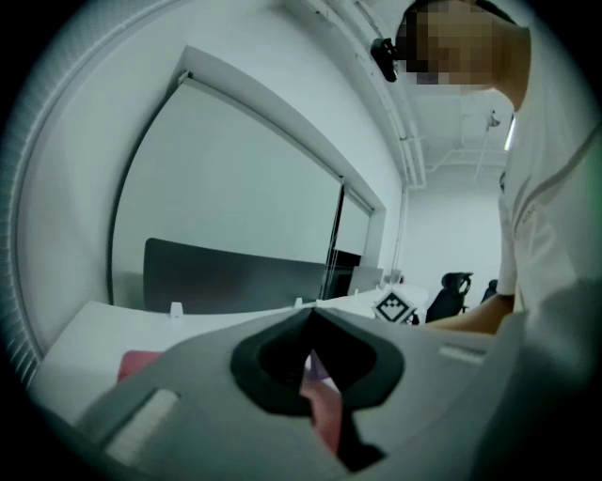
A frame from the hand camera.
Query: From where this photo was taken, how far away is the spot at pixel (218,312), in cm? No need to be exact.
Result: It's 47 cm away.
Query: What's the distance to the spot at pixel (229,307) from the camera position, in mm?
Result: About 496 mm.
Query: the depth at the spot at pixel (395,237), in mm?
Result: Depth: 2420 mm.
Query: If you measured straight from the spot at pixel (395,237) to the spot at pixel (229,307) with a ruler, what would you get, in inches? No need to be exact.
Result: About 110 in apart.
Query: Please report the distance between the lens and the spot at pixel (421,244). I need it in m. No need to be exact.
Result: I'd say 2.49 m.
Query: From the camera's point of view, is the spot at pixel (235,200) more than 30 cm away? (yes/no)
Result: yes
